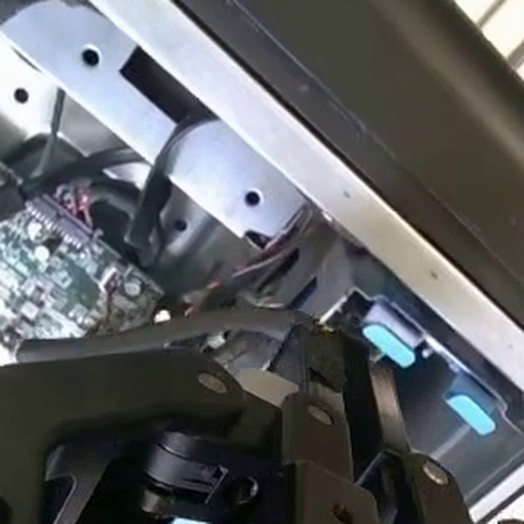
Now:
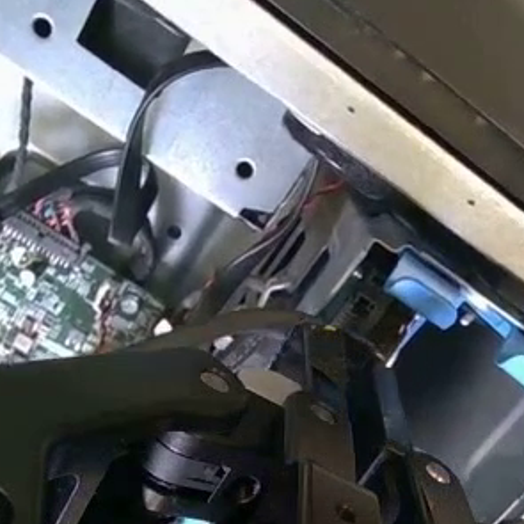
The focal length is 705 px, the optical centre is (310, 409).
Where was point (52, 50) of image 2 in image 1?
[96, 78]
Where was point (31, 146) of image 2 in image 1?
[59, 135]
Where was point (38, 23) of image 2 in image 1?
[87, 54]
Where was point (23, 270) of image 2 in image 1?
[39, 245]
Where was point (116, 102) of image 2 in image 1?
[148, 129]
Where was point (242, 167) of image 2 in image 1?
[251, 196]
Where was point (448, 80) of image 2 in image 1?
[426, 181]
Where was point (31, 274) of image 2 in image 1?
[45, 250]
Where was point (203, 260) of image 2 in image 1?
[205, 251]
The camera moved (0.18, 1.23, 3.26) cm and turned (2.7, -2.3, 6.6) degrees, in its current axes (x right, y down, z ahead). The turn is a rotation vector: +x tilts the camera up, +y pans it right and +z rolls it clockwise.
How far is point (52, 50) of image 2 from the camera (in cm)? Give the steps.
Match in image 1: (96, 78)
Lens distortion: small
With the camera's turn undone = (96, 78) rotated by (-2.7, 2.3, -6.6) degrees = (97, 145)
Disparity in y = 145 − 50 = 95 px
Pixels from centre = 145 − 409 = -264 px
Depth = (focal length × move down − pixels from centre × move ahead) / disparity = (705 × 1.23 − (-264) × 3.26) / 95 = (867.15 − (-860.64)) / 95 = 1727.79 / 95 = 18.2 cm
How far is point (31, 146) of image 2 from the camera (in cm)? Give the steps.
Match in image 1: (59, 135)
Lens distortion: small
With the camera's turn undone = (59, 135) rotated by (-2.7, 2.3, -6.6) degrees = (67, 204)
Disparity in y = 204 − 146 = 58 px
Pixels from centre = 204 − 409 = -205 px
Depth = (focal length × move down − pixels from centre × move ahead) / disparity = (705 × 1.23 − (-205) × 3.26) / 58 = (867.15 − (-668.3)) / 58 = 1535.45 / 58 = 26.5 cm
